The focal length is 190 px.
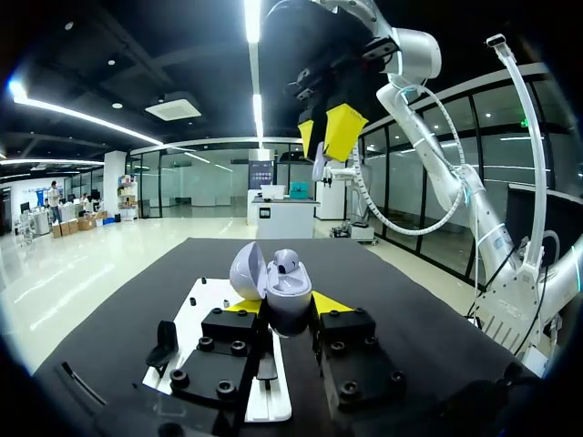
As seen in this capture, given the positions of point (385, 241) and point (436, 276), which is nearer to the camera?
point (436, 276)

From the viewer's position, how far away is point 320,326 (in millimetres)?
82

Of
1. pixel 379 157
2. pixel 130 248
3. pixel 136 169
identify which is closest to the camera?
pixel 130 248

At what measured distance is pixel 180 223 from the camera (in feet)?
13.354

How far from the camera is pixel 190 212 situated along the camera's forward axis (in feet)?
15.662

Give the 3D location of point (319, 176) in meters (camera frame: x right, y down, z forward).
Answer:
(0.018, -0.033, 0.136)

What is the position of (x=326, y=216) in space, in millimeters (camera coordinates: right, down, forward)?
(813, -141, 4784)

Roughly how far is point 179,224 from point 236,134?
9.463 ft

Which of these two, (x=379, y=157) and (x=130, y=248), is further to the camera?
(x=379, y=157)

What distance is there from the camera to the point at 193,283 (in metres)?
0.355

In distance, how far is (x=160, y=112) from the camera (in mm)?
2608

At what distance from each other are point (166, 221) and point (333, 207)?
4.420 m

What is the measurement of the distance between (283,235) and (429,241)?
217.4 cm

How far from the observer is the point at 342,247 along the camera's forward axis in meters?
0.666

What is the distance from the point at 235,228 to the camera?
368.0 cm

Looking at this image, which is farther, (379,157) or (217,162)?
(217,162)

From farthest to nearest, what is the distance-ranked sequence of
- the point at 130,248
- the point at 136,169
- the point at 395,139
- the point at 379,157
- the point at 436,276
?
the point at 136,169 → the point at 379,157 → the point at 395,139 → the point at 130,248 → the point at 436,276

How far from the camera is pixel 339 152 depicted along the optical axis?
4.98 inches

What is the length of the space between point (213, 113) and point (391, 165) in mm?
3864

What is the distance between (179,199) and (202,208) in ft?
2.677

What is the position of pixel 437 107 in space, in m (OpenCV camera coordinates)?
(2.228, -1.770, 1.947)

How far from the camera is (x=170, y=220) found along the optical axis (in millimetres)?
4367

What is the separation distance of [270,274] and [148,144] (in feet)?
21.689
